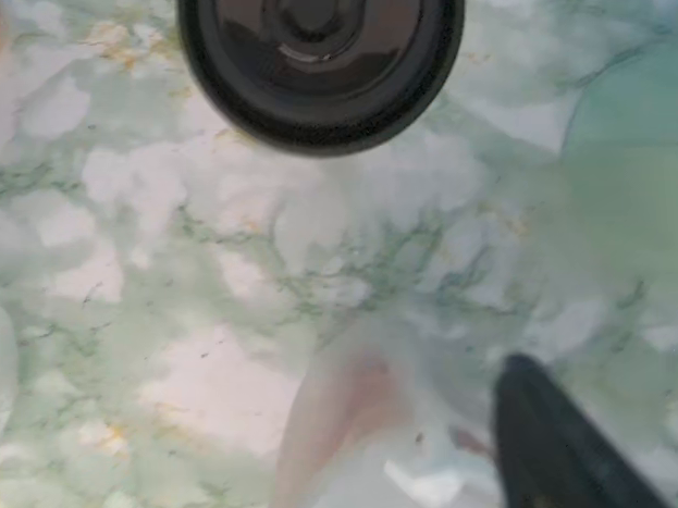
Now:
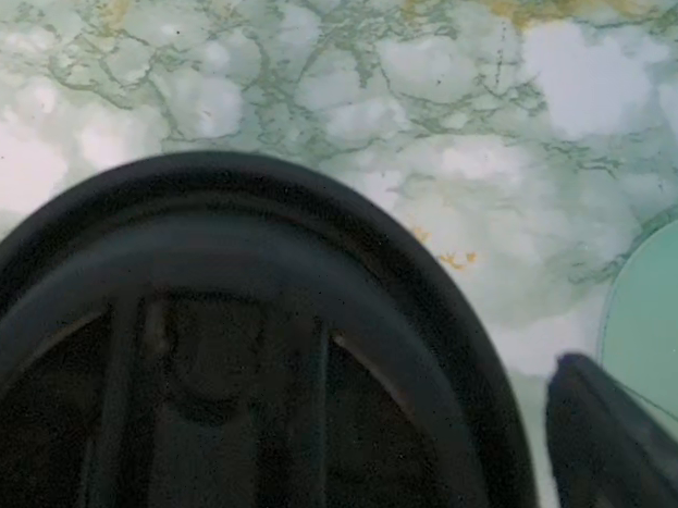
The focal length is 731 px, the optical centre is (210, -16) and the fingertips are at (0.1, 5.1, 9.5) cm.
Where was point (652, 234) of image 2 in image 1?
[620, 61]
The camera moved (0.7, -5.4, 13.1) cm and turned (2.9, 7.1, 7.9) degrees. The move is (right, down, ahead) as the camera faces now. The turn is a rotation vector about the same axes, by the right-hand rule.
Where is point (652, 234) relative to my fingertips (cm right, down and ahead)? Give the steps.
Same point in image 1: (620, 61)
Lens distortion: small
Without the rotation = (620, 61) rotated by (-2.9, -7.1, -7.9) degrees = (518, 45)
Disparity in y = 45 - 234 = -189 px
Pixels from centre = 45 - (-16) = 61 px
Depth = (focal length × move down - pixels from centre × move ahead) / disparity = (731 × (-5.4) - 61 × 13.1) / (-189) = (-3947.4 - 799.1) / (-189) = -4746.5 / (-189) = 25.1 cm
Right of the camera ≈ 15.1 cm
Down from the camera ≈ 8.0 cm
Offset = (right, down, depth) - fingertips = (15.1, 8.0, 25.1) - (0.1, 5.1, 9.5) = (15.0, 2.9, 15.6) cm
Would closing now pinch that exact spot? no
